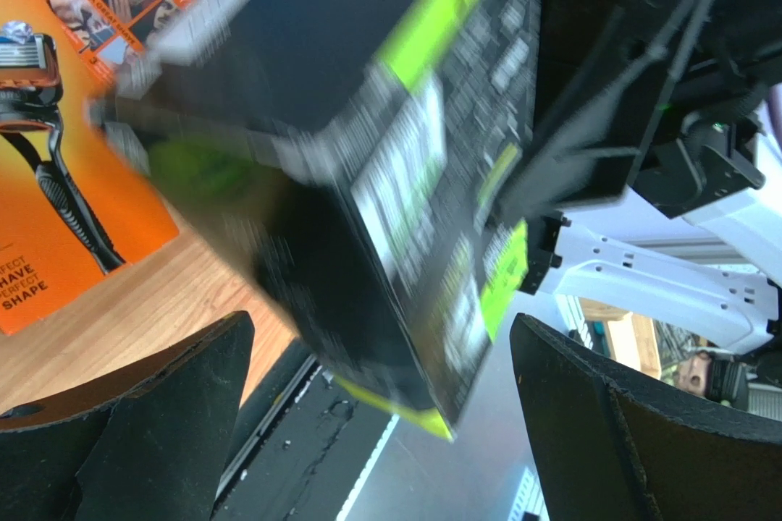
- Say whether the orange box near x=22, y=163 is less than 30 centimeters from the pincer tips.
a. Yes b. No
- a
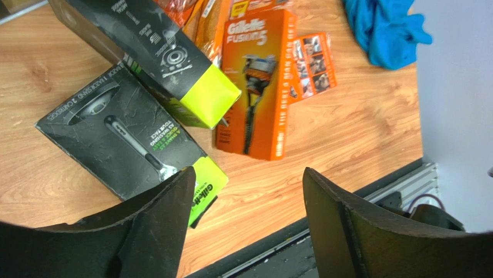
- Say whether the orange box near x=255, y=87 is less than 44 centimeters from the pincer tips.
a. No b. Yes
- b
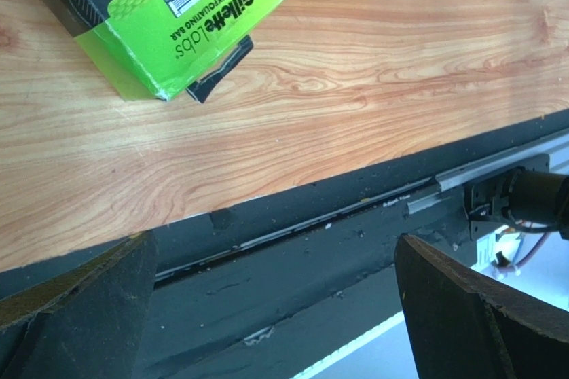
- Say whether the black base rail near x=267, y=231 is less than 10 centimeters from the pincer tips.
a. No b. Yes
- a
